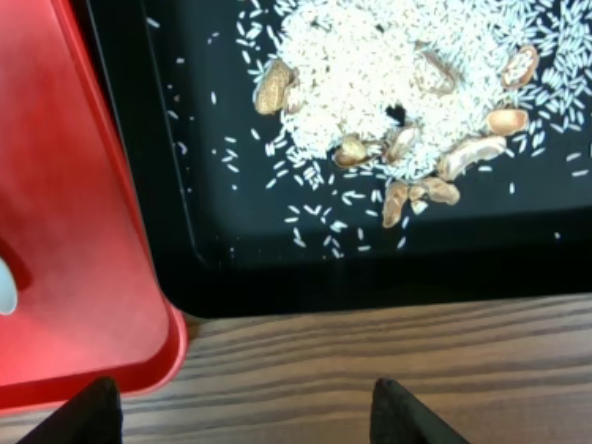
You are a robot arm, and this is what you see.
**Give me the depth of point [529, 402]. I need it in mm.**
The depth of point [529, 402] is 314mm.

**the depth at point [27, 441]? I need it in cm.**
In this image, the depth of point [27, 441] is roughly 6.4cm.

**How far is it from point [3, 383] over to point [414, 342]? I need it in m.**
Measured in 3D, the distance from point [3, 383] to point [414, 342] is 0.274m.

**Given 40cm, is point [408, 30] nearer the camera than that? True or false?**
true

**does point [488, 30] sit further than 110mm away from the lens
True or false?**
true

